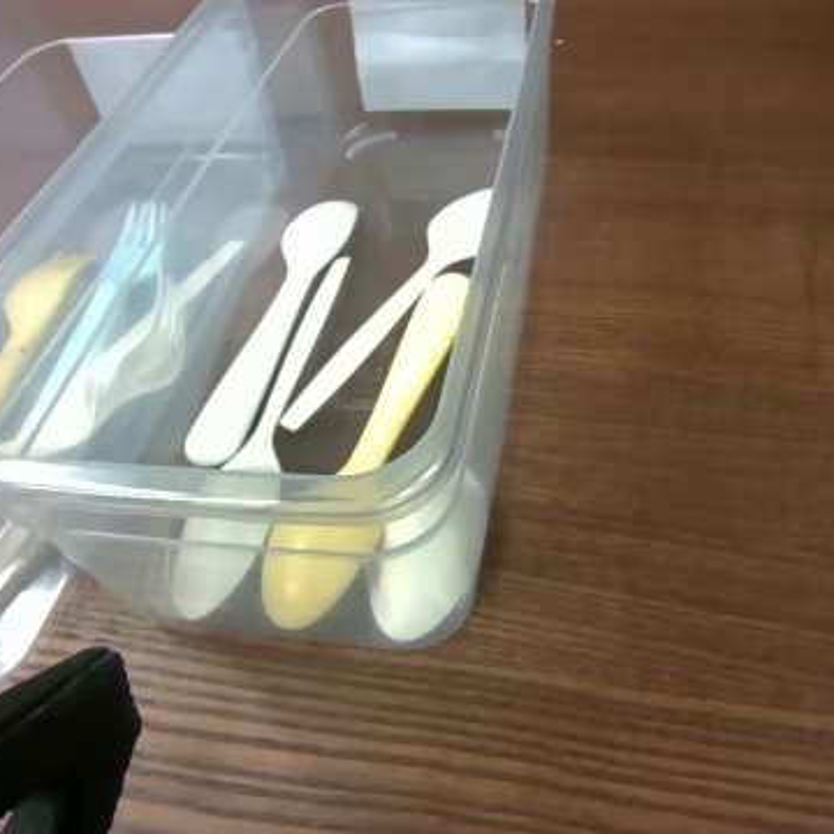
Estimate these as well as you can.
What's the approach distance from the fingertips to the container at pixel <381, 112>?
Answer: About 37.3 cm
What's the approach distance from the fingertips to the yellow spoon at pixel <304, 580>?
Answer: About 8.0 cm
What's the approach distance from the fingertips to the white spoon at pixel <313, 239>?
Answer: About 27.4 cm
